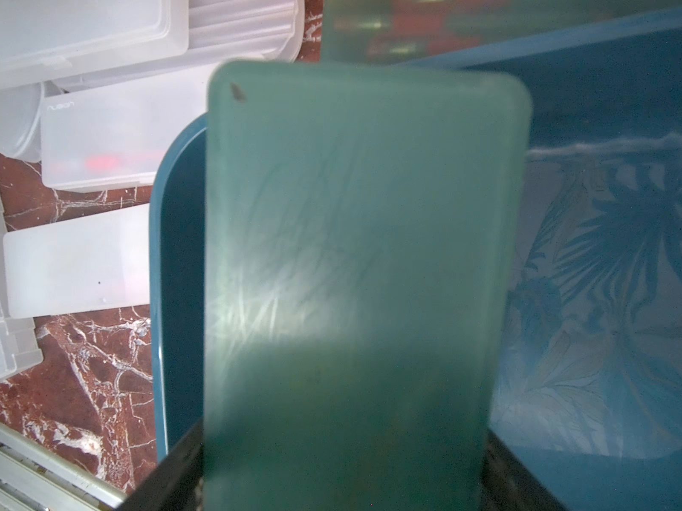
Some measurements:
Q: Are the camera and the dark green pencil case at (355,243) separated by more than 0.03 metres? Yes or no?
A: yes
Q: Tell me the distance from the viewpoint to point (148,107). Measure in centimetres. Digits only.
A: 21.1
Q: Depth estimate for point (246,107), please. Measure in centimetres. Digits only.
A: 6.2
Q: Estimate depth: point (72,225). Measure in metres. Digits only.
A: 0.219
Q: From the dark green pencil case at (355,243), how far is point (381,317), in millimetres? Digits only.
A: 17
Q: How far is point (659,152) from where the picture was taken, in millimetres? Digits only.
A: 162
